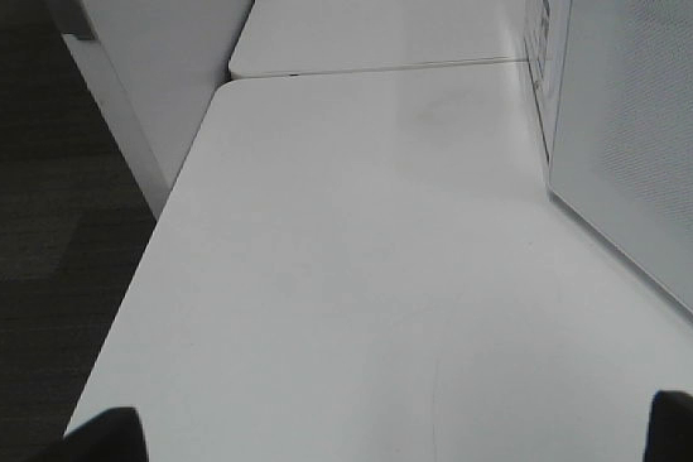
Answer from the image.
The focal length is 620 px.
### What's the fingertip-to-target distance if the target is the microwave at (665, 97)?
0.33 m

